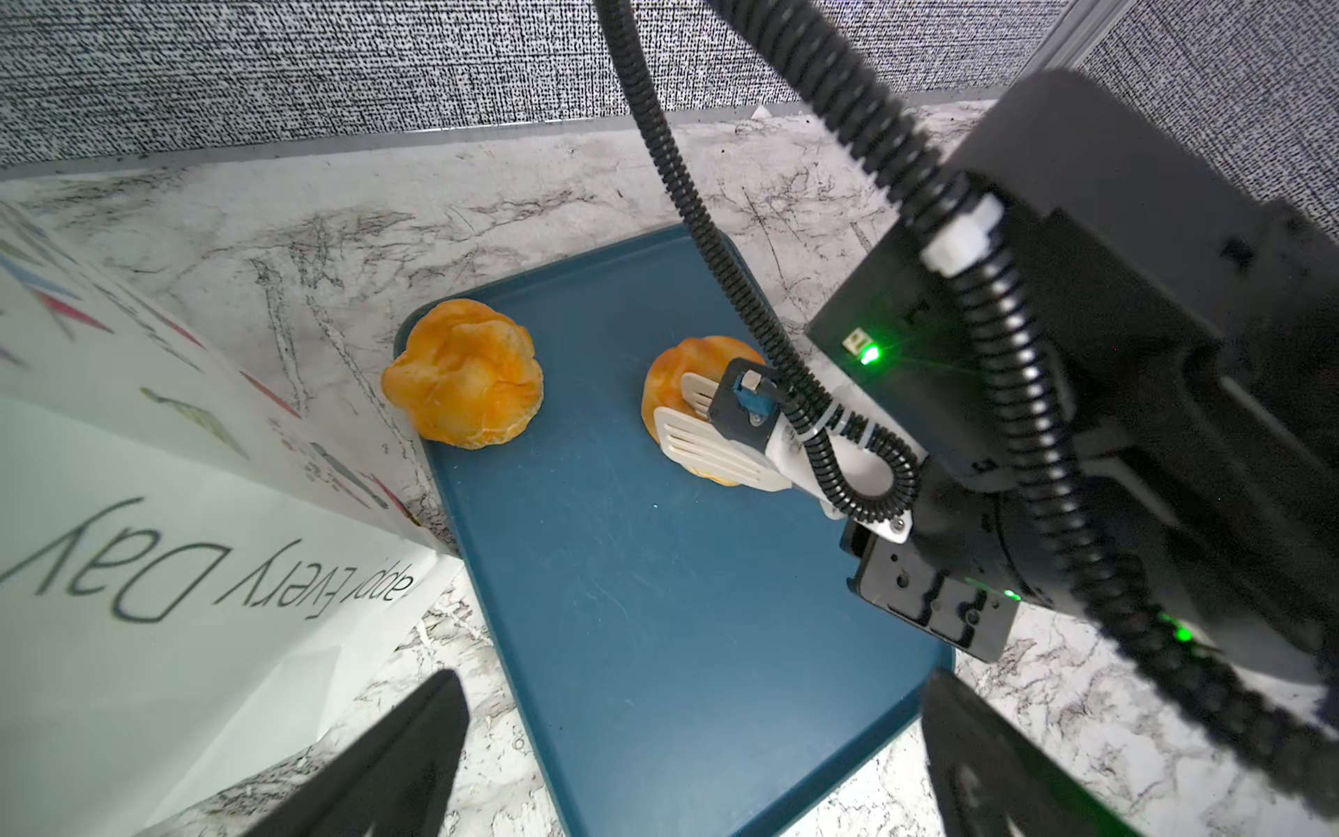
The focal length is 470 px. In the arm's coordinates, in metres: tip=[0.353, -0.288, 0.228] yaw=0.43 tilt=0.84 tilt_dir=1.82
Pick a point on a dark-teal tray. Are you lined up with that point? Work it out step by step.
Dark-teal tray: pixel (653, 616)
Spot straight below the gripper: (617, 640)
Error right in the picture: about 0.023 m
Error up in the picture: about 0.014 m
Picture right, in the arm's axes = (cos(yaw), sin(yaw)) = (cos(0.43), sin(0.43)) = (0.909, 0.417)
Picture up, in the arm's axes = (-sin(yaw), cos(yaw)) = (-0.417, 0.909)
Move = error right * picture right + error up * picture up = 0.023 * (0.909, 0.417) + 0.014 * (-0.417, 0.909) = (0.015, 0.022) m
New position = tip + move = (0.353, -0.288) + (0.015, 0.022) = (0.368, -0.266) m
Distance to move = sqrt(0.015^2 + 0.022^2) = 0.027 m
Lined up (within 0.02 m)? 0.027 >= 0.02, so no
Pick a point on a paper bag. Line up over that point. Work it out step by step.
Paper bag: pixel (145, 508)
Spot straight below the gripper: (617, 640)
Error right in the picture: about -0.105 m
Error up in the picture: about 0.034 m
Picture right, in the arm's axes = (cos(yaw), sin(yaw)) = (cos(0.43), sin(0.43)) = (0.909, 0.417)
Picture up, in the arm's axes = (-sin(yaw), cos(yaw)) = (-0.417, 0.909)
Move = error right * picture right + error up * picture up = -0.105 * (0.909, 0.417) + 0.034 * (-0.417, 0.909) = (-0.110, -0.013) m
New position = tip + move = (0.353, -0.288) + (-0.110, -0.013) = (0.243, -0.301) m
Distance to move = sqrt((-0.110)^2 + (-0.013)^2) = 0.111 m
Lined up already (within 0.02 m)? 0.111 >= 0.02, so no
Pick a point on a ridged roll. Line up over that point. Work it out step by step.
Ridged roll: pixel (464, 384)
Spot straight below the gripper: (617, 640)
Error right in the picture: about -0.098 m
Error up in the picture: about 0.133 m
Picture right, in the arm's axes = (cos(yaw), sin(yaw)) = (cos(0.43), sin(0.43)) = (0.909, 0.417)
Picture up, in the arm's axes = (-sin(yaw), cos(yaw)) = (-0.417, 0.909)
Move = error right * picture right + error up * picture up = -0.098 * (0.909, 0.417) + 0.133 * (-0.417, 0.909) = (-0.145, 0.080) m
New position = tip + move = (0.353, -0.288) + (-0.145, 0.080) = (0.208, -0.208) m
Distance to move = sqrt((-0.145)^2 + 0.080^2) = 0.166 m
Lined up already (within 0.02 m)? 0.166 >= 0.02, so no
